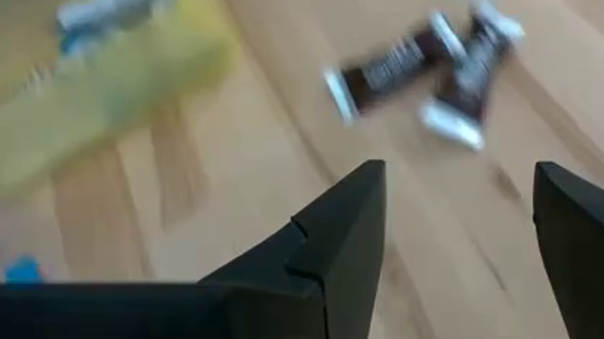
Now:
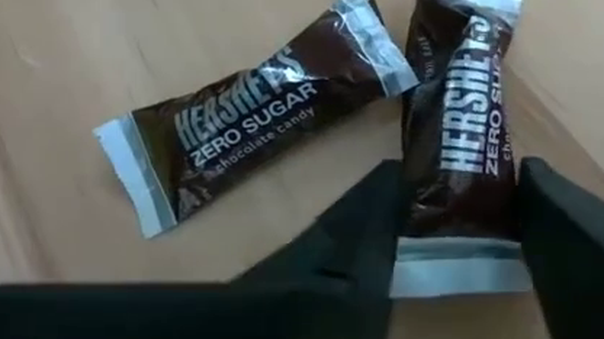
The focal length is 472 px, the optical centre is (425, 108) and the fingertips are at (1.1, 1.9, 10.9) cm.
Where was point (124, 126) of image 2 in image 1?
[336, 76]
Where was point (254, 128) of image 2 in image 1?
[398, 73]
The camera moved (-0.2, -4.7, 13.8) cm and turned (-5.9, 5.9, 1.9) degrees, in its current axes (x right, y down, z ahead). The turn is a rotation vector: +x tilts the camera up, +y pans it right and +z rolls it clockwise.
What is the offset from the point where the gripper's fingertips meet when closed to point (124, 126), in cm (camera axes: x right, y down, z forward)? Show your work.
Match in image 1: (336, 76)
Lens distortion: small
Without the rotation = (336, 76) rotated by (5.9, -5.9, -1.9) degrees = (281, 29)
Disparity in x = 281 - 124 = 157 px
Pixels from centre = 281 - 425 = -144 px
Depth = (focal length × move right - pixels from centre × move ahead) / disparity = (472 × (-0.2) - (-144) × 13.8) / 157 = (-94.4 - (-1987.2)) / 157 = 1892.8 / 157 = 12.1 cm
Right of the camera = (x - centre x) × depth / focal length = (124 - 425) × 12.1 / 472 = -7.7 cm
Down from the camera = (y - centre y) × depth / focal length = (126 - 108) × 12.1 / 472 = 0.5 cm
From the fingertips = (right, down, depth) - fingertips = (-7.7, 0.5, 12.1) - (1.1, 1.9, 10.9) = (-8.8, -1.4, 1.2) cm
Between the fingers? no
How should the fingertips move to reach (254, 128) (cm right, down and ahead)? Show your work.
Match in image 1: (398, 73)
Lens distortion: small
Without the rotation = (398, 73) rotated by (5.9, -5.9, -1.9) degrees = (346, 25)
Disparity in y = 25 - 128 = -103 px
Pixels from centre = 25 - 108 = -83 px
Depth = (focal length × move down - pixels from centre × move ahead) / disparity = (472 × (-4.7) - (-83) × 13.8) / (-103) = (-2218.4 - (-1145.4)) / (-103) = -1073 / (-103) = 10.4 cm
Right of the camera = (x - centre x) × depth / focal length = (254 - 425) × 10.4 / 472 = -3.8 cm
Down from the camera = (y - centre y) × depth / focal length = (128 - 108) × 10.4 / 472 = 0.4 cm
From the fingertips = (right, down, depth) - fingertips = (-3.8, 0.4, 10.4) - (1.1, 1.9, 10.9) = (-4.9, -1.5, -0.5) cm
Between the fingers? maybe
